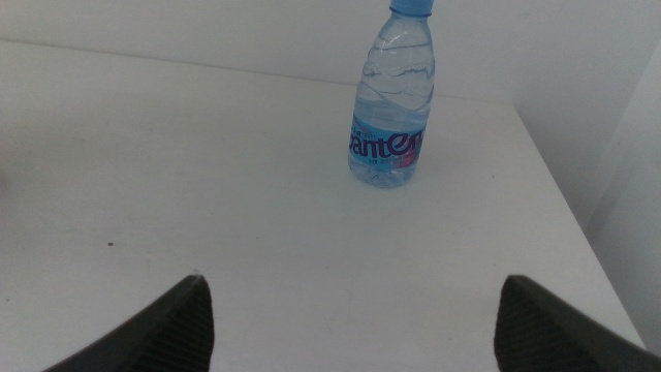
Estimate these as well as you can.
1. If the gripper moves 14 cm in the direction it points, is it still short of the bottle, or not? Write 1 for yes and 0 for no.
1
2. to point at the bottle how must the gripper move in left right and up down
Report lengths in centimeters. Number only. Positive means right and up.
(4.7, 1.8)
